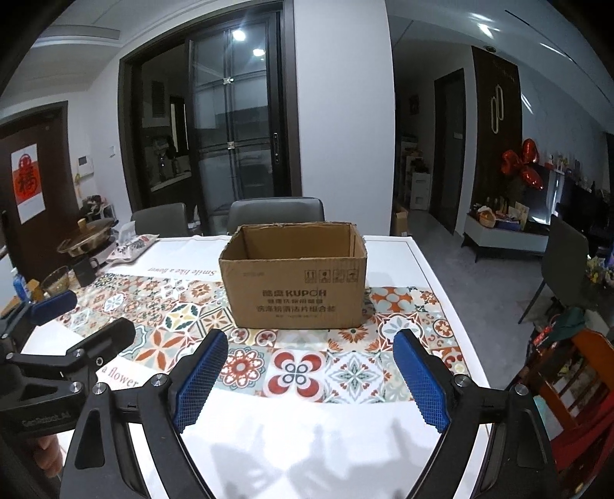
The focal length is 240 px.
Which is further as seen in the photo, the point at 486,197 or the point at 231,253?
the point at 486,197

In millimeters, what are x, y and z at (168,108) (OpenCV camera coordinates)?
(-1884, -2061, 2195)

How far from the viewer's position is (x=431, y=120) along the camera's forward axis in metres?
2.752

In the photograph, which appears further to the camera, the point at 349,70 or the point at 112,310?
the point at 349,70

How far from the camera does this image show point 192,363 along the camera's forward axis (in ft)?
0.279

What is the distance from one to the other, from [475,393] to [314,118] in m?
1.531

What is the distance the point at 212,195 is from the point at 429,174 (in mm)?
3091

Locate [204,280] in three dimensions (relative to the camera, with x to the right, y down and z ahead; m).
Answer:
(-0.286, 0.044, 0.593)

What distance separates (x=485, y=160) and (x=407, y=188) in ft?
5.584

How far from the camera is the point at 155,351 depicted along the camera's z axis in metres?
0.372

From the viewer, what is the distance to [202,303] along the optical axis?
1.667 ft

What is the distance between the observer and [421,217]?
3.176 metres

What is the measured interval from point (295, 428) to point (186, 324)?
1.048 feet

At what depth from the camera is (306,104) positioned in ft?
4.014

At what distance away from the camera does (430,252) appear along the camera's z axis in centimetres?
222.9

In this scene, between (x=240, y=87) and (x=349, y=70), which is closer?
(x=349, y=70)

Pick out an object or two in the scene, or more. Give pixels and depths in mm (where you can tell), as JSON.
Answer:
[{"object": "wooden chair", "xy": [576, 380]}, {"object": "open brown cardboard box", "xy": [297, 284], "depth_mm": 374}]

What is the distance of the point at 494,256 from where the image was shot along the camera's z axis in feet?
6.790
